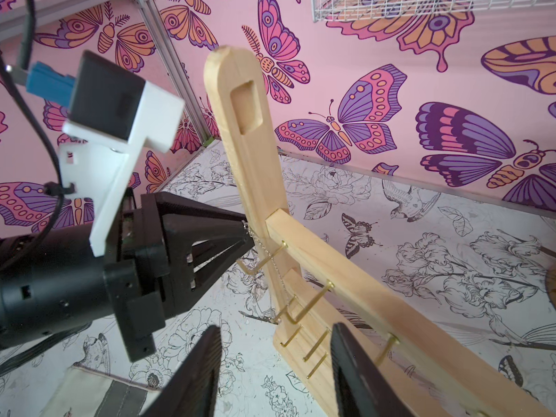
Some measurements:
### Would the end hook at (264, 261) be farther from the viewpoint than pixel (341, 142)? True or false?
false

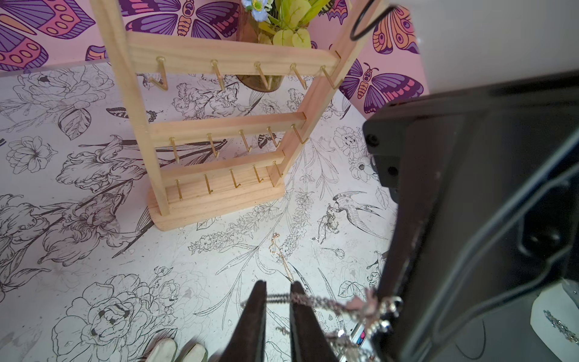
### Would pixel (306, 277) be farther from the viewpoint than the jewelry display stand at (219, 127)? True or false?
true

